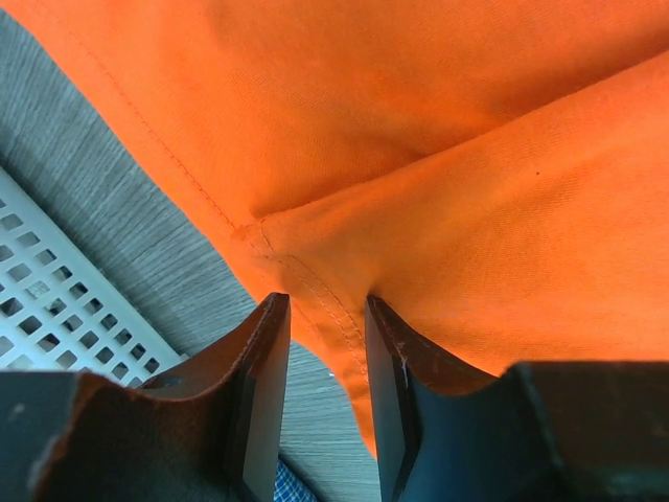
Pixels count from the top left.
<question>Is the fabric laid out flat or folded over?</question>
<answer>The fabric is folded over on itself.</answer>
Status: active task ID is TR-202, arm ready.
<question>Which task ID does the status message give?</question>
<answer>The task ID is TR-202.</answer>
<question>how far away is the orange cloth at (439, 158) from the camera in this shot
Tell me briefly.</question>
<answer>Roughly 105 millimetres.</answer>
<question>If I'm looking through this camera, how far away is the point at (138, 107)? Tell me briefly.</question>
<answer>Approximately 141 millimetres.</answer>
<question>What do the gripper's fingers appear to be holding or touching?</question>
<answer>The fingers are at the stitched edge of the orange cloth and seem to be touching it, with no clear sign of a firm grip.</answer>
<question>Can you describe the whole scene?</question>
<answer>A bright orange cloth with stitched edges covers much of a grey, wood-grained surface. A white plastic item with a grid of square holes is at the left, and a small piece of something blue shows at the bottom. Two dark gripper fingers reach in from the lower edge.</answer>
